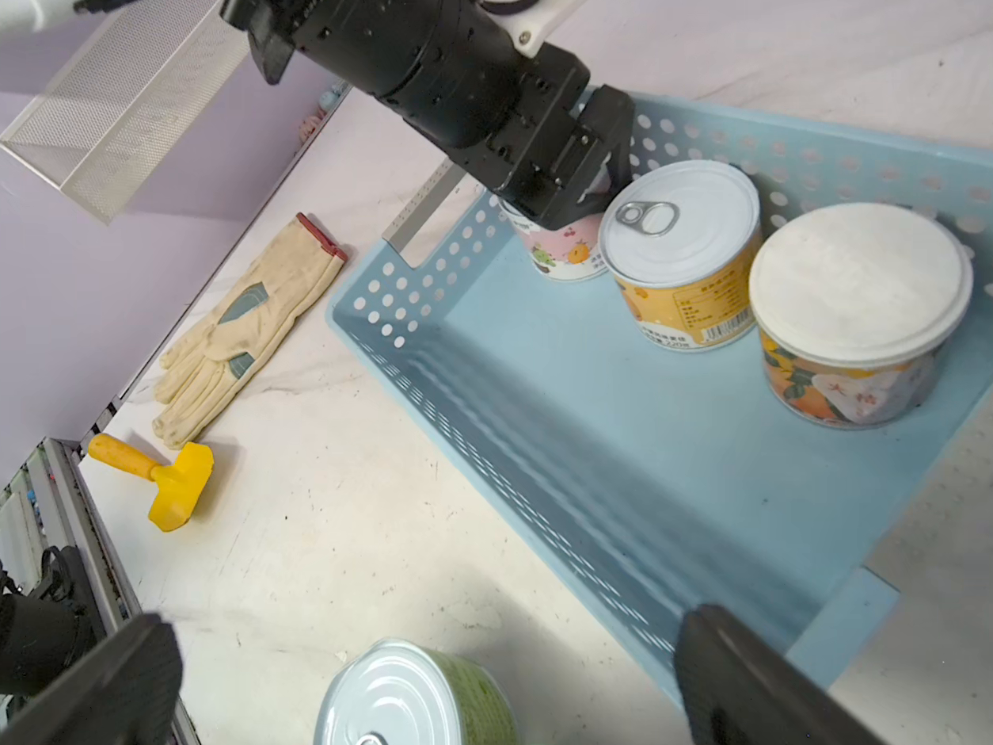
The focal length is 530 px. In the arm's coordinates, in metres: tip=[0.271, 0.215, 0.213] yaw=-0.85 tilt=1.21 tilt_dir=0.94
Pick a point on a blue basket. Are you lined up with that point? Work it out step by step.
Blue basket: at (682, 497)
Going straight down, the gripper lands at: (658, 736)
Gap right in the picture ≈ 0.037 m
Gap up in the picture ≈ 0.089 m
Picture right, in the arm's axes = (cos(yaw), sin(yaw)) = (cos(-0.85), sin(-0.85)) = (0.660, -0.751)
Picture up, in the arm's axes = (-sin(yaw), cos(yaw)) = (0.751, 0.660)
Move = gap right * picture right + gap up * picture up = 0.037 * (0.660, -0.751) + 0.089 * (0.751, 0.660) = (0.091, 0.031) m
Goal = tip + move = (0.271, 0.215) + (0.091, 0.031) = (0.362, 0.246) m
Length of the move = sqrt(0.091^2 + 0.031^2) = 0.096 m
Lined up (within 0.02 m)? 0.096 >= 0.02, so no
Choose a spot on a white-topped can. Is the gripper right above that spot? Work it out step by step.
White-topped can: at (682, 219)
Going straight down, the gripper lands at: (658, 736)
Gap right in the picture ≈ 0.078 m
Gap up in the picture ≈ 0.193 m
Picture right, in the arm's axes = (cos(yaw), sin(yaw)) = (cos(-0.85), sin(-0.85)) = (0.660, -0.751)
Picture up, in the arm's axes = (-sin(yaw), cos(yaw)) = (0.751, 0.660)
Move = gap right * picture right + gap up * picture up = 0.078 * (0.660, -0.751) + 0.193 * (0.751, 0.660) = (0.196, 0.069) m
Goal = tip + move = (0.271, 0.215) + (0.196, 0.069) = (0.467, 0.284) m
Length of the move = sqrt(0.196^2 + 0.069^2) = 0.208 m
Lined up (within 0.02 m)? 0.208 >= 0.02, so no
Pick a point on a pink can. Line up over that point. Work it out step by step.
Pink can: at (566, 253)
Going straight down, the gripper lands at: (658, 736)
Gap right in the picture ≈ 0.014 m, after correcting for the viewing angle (in raw pixels, the point is left of the landing spot)
Gap up in the picture ≈ 0.231 m
Picture right, in the arm's axes = (cos(yaw), sin(yaw)) = (cos(-0.85), sin(-0.85)) = (0.660, -0.751)
Picture up, in the arm's axes = (-sin(yaw), cos(yaw)) = (0.751, 0.660)
Move = gap right * picture right + gap up * picture up = 0.014 * (0.660, -0.751) + 0.231 * (0.751, 0.660) = (0.183, 0.142) m
Goal = tip + move = (0.271, 0.215) + (0.183, 0.142) = (0.454, 0.357) m
Length of the move = sqrt(0.183^2 + 0.142^2) = 0.232 m
Lined up before the move (within 0.02 m)? 0.232 >= 0.02, so no
